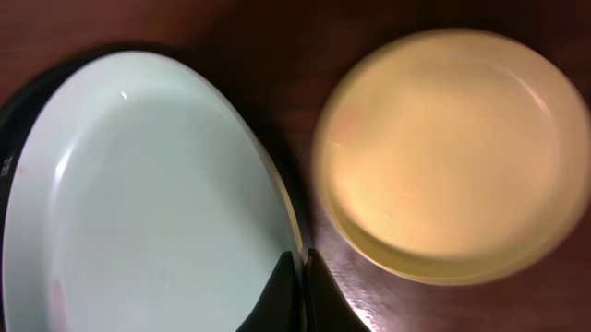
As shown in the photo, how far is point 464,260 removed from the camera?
0.232 metres

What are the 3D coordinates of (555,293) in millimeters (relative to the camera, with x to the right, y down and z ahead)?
(207, 102, 235)

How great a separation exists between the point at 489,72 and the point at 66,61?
370 millimetres

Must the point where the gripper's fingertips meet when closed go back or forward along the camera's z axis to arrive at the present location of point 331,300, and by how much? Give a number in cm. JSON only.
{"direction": "back", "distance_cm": 3.1}

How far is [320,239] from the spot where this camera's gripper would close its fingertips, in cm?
17.5

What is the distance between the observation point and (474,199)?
0.227 m

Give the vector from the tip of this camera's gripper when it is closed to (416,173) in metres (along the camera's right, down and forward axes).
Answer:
(0.097, -0.028, 0.139)

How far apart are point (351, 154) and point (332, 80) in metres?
0.063

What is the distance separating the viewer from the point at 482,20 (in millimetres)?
221

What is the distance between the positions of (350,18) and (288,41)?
5.2 centimetres

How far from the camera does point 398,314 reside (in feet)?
0.854

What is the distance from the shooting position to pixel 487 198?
0.737ft

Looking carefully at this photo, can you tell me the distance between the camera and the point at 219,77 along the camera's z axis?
26.4 cm

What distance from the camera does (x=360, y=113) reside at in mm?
236

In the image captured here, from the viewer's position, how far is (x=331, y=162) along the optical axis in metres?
0.245

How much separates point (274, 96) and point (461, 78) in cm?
14.4

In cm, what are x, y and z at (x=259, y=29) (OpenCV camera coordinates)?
(-2.9, -11.4, 25.2)

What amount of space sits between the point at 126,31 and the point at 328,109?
19.9 centimetres

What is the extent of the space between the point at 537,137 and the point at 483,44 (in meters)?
0.077

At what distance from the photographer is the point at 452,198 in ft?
0.756

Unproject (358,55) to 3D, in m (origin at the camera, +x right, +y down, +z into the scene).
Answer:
(0.053, -0.088, 0.241)

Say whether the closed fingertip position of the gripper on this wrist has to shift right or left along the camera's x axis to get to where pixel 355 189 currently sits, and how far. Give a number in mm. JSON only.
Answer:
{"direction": "right", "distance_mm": 51}
